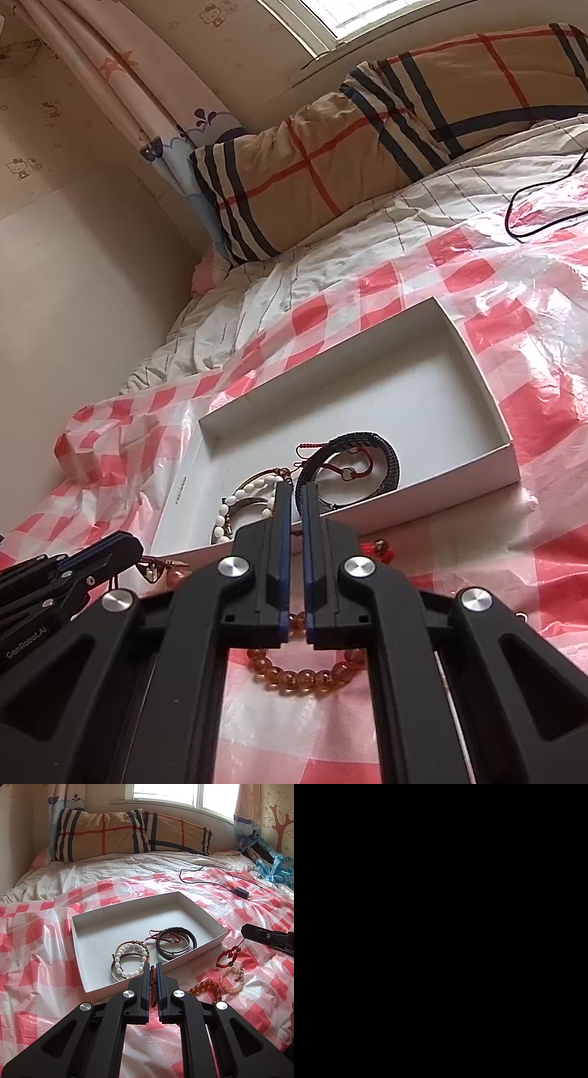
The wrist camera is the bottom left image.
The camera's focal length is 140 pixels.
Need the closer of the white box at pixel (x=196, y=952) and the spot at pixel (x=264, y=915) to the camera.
The white box at pixel (x=196, y=952), by the look of it.
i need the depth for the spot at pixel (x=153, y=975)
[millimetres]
119 mm.
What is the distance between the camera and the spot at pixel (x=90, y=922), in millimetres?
Looks like 296 mm.
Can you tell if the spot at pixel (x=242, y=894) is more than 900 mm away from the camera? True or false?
False.
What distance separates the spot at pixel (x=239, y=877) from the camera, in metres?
About 0.632 m.
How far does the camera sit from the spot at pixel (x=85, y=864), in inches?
Its depth is about 27.0 in.
